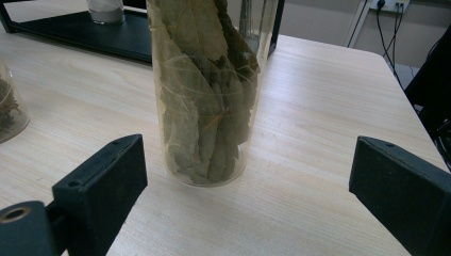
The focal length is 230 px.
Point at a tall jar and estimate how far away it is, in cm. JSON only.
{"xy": [212, 34], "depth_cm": 10.6}
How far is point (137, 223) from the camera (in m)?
0.135
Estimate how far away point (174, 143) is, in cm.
14.5
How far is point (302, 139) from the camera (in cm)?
21.3
